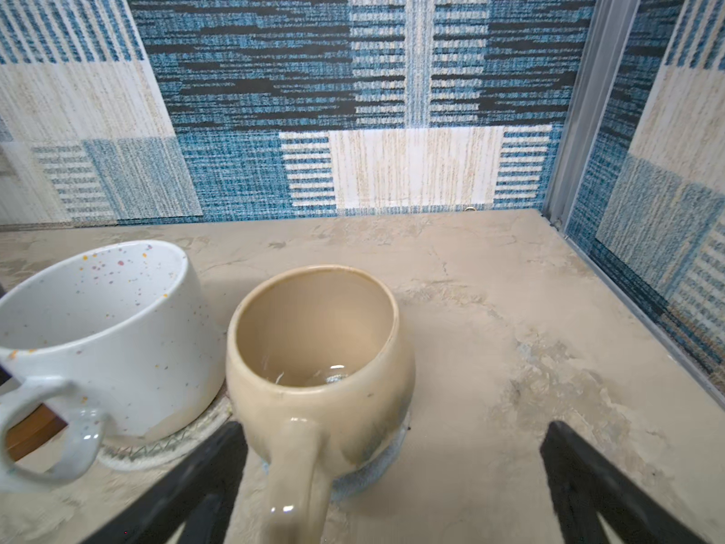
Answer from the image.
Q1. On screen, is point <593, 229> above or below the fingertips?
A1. Above.

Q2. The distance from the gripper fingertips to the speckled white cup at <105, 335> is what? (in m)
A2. 0.143 metres.

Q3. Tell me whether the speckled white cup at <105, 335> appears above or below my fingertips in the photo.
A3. Above.

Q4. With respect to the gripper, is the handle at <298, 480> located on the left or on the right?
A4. Left.

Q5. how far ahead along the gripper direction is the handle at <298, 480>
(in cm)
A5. 0.6 centimetres.

